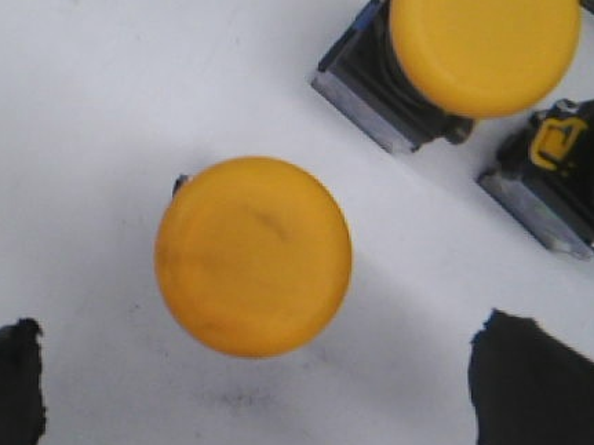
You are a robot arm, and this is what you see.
the yellow button camera range ... 13 centimetres
estimated width of the yellow button ... 4 centimetres
